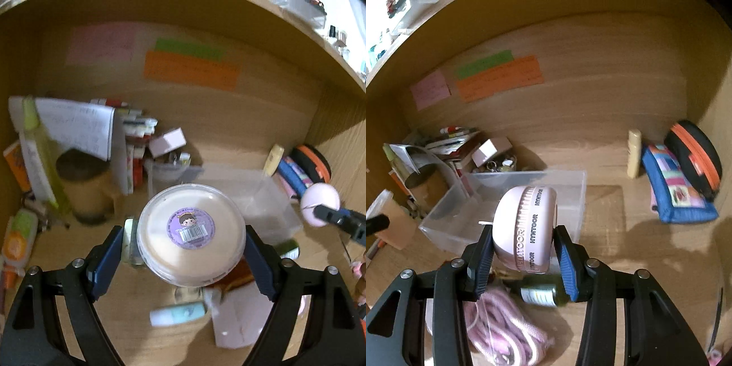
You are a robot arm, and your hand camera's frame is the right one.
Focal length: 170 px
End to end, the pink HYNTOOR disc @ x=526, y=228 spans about 2.2 inches.
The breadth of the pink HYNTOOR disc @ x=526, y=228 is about 1.4 inches.
